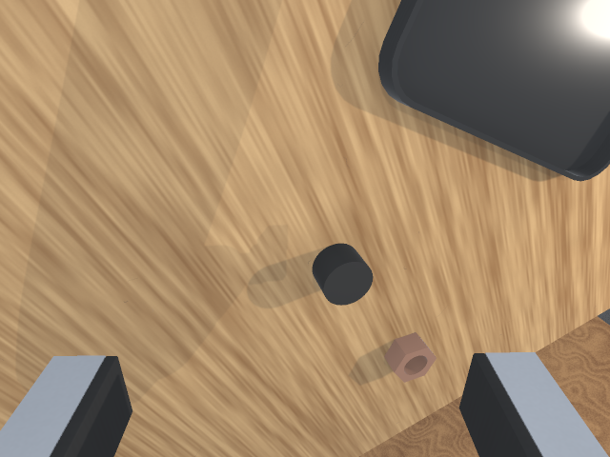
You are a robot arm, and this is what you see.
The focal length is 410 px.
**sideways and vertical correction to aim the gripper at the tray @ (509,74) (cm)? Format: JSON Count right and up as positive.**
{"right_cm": 14.6, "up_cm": 3.3}

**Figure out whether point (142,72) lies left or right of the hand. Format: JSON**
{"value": "left"}

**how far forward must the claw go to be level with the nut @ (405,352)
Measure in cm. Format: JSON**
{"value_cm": 21.3}

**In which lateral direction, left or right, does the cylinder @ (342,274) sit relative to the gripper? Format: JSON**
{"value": "right"}

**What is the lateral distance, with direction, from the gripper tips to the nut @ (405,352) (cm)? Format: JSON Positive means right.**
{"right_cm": 9.6}

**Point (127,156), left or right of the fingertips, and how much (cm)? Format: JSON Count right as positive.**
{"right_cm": -9.6}

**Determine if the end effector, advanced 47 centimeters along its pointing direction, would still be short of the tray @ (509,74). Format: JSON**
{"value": false}

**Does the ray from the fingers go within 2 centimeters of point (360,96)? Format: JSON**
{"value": false}

